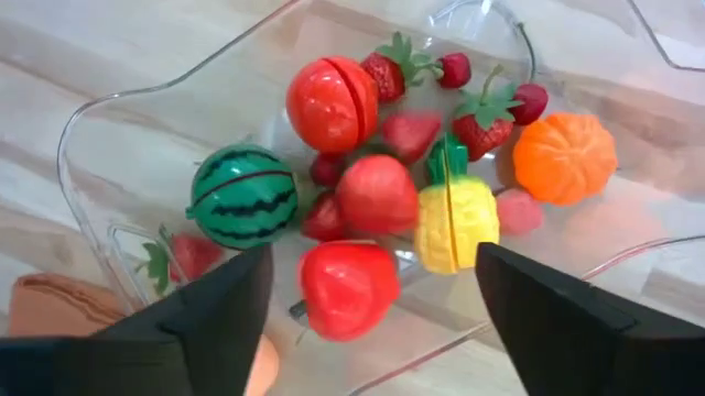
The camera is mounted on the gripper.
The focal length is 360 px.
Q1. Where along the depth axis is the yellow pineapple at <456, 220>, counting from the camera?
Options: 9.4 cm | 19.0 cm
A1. 19.0 cm

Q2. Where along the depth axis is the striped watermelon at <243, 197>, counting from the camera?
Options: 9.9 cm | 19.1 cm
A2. 19.1 cm

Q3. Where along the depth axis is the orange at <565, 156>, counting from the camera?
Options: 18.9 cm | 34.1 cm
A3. 18.9 cm

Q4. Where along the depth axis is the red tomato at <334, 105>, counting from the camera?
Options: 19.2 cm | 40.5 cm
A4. 19.2 cm

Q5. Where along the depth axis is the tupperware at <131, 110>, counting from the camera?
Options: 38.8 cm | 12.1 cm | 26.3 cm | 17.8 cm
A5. 26.3 cm

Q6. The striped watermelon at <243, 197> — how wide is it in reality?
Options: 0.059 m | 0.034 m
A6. 0.059 m

